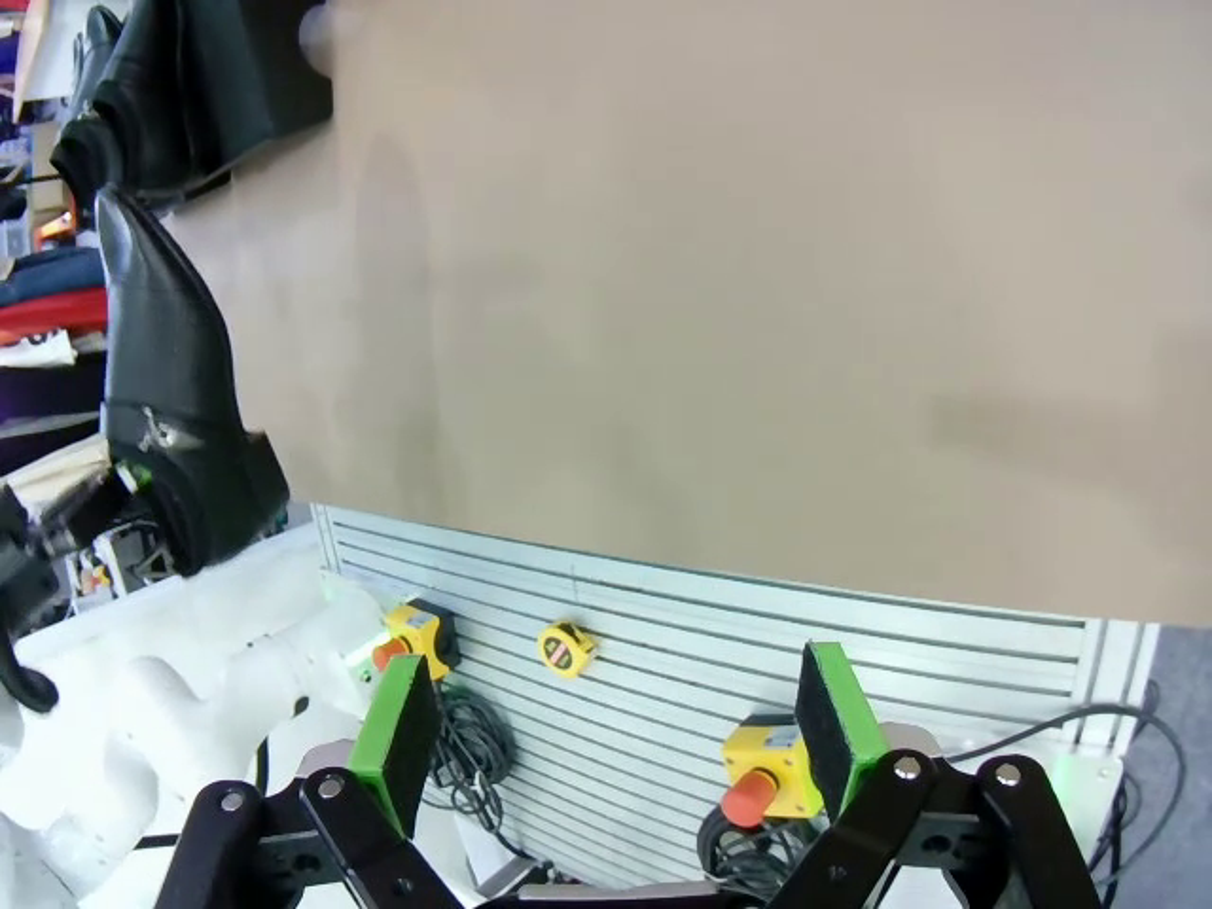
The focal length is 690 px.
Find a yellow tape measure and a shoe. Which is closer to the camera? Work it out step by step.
Yellow tape measure: pixel (565, 648), depth ≈ 70.3 cm
Shoe: pixel (216, 491), depth ≈ 40.1 cm
Depths: 40.1 < 70.3
Closer to the camera: shoe
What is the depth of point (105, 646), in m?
1.442
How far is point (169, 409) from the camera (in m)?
0.376
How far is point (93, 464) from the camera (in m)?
1.433
